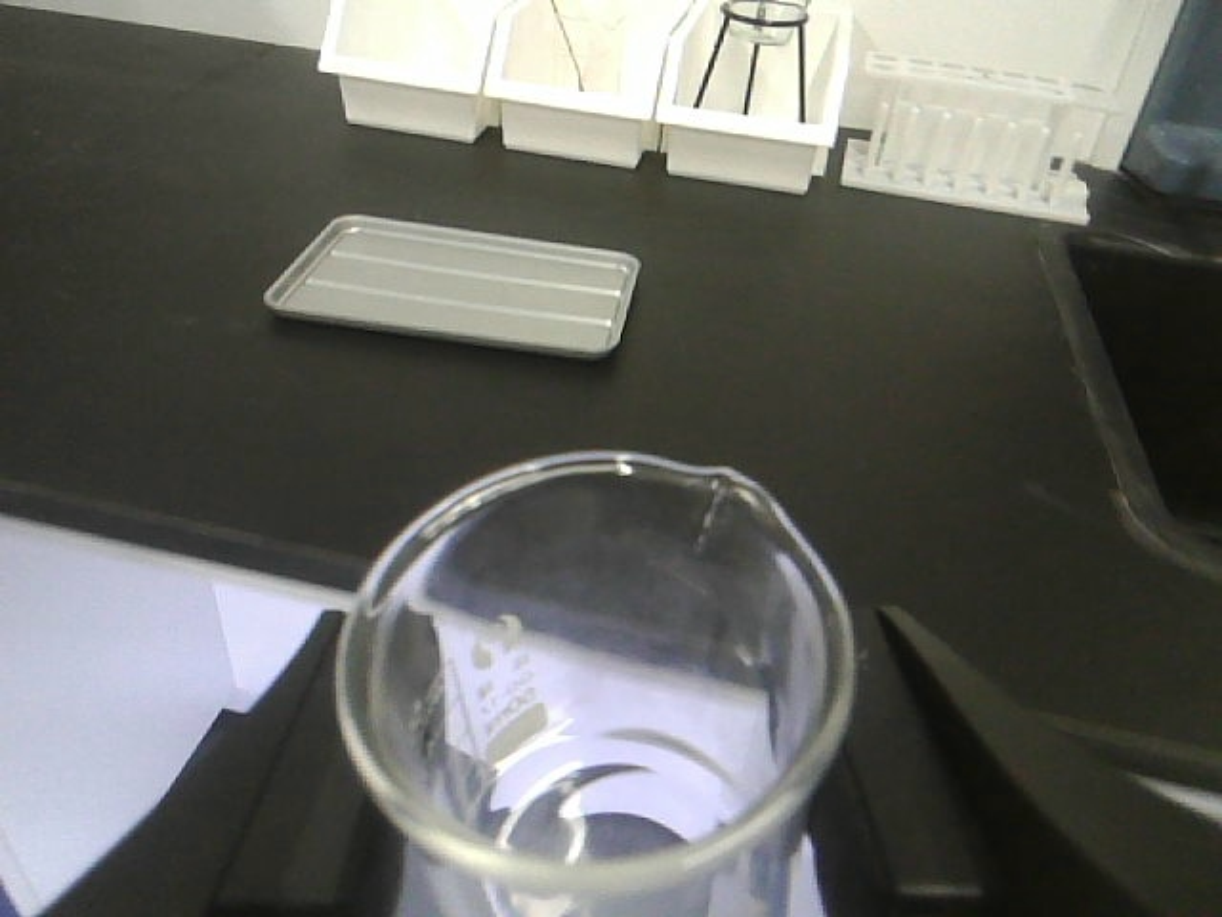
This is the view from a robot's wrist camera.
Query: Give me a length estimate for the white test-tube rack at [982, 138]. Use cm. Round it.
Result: 19 centimetres.
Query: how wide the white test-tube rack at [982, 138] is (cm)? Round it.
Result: 12 centimetres.
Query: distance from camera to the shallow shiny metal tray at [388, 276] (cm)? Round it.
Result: 67 centimetres.
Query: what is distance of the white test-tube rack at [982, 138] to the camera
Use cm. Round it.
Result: 86 centimetres.
